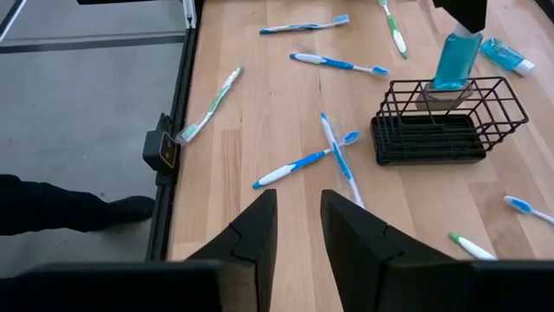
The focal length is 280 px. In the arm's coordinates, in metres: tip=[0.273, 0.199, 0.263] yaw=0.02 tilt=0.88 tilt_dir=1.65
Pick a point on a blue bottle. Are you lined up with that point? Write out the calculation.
Blue bottle: pixel (453, 59)
Going straight down, the gripper lands at: (299, 278)
Gap right in the image ~ 0.175 m
Gap up in the image ~ 0.204 m
Image right, in the arm's axes = (cos(yaw), sin(yaw)) = (cos(0.02), sin(0.02)) = (1.000, 0.020)
Image up, in the arm's axes = (-sin(yaw), cos(yaw)) = (-0.020, 1.000)
Move = gap right * image right + gap up * image up = 0.175 * (1.000, 0.020) + 0.204 * (-0.020, 1.000) = (0.171, 0.207) m
Goal = tip + move = (0.273, 0.199) + (0.171, 0.207) = (0.444, 0.406) m
Length of the move = sqrt(0.171**2 + 0.207**2) = 0.268 m
Lined up (within 0.02 m)? 0.268 >= 0.02, so no
